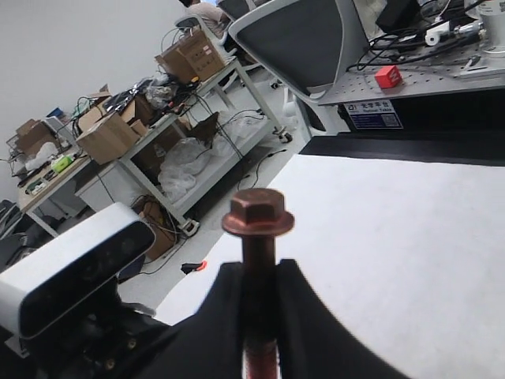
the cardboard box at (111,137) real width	24.6 centimeters
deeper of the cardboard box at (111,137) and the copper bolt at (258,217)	the cardboard box
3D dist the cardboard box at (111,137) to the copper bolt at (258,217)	196.3 centimeters
